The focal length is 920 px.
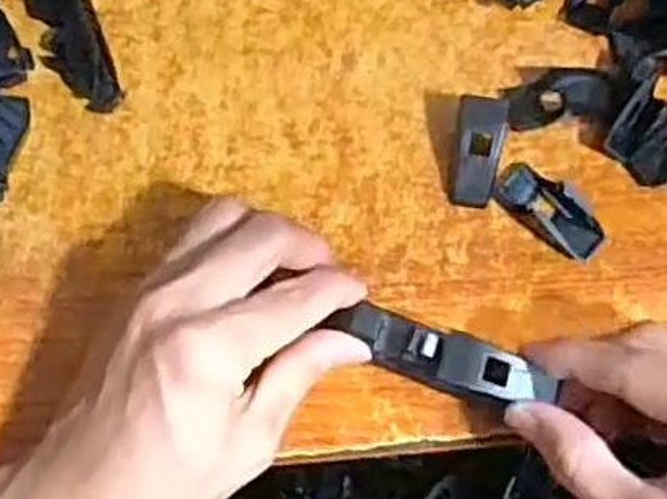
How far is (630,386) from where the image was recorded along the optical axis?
28.3 cm

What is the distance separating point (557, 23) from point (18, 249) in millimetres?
229

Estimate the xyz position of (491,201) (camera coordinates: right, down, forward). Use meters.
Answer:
(0.060, -0.019, 0.347)

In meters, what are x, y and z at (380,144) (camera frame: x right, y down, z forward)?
(0.018, -0.041, 0.356)

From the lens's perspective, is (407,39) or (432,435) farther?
(407,39)

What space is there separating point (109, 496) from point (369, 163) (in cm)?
15.3

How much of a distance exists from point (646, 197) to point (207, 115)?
0.563ft

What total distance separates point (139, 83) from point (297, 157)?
6.9 cm

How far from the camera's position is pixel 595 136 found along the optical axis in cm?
35.7

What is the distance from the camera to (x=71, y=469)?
0.276m

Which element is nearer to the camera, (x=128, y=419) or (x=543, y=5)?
(x=128, y=419)

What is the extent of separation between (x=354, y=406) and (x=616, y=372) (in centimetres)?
9.1

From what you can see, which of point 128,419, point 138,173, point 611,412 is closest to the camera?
point 128,419

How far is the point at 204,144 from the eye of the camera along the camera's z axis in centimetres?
35.3

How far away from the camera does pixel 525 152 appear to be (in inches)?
13.98

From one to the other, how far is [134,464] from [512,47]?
0.703 ft

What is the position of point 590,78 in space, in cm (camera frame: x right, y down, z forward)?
(10.1, -6.7, 35.8)

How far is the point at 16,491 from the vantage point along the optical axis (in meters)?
0.286

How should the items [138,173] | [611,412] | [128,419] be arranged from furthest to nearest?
[138,173], [611,412], [128,419]

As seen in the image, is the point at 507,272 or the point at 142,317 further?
the point at 507,272

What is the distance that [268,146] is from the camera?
355mm

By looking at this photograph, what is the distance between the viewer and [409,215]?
0.348 m

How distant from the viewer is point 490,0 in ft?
1.219
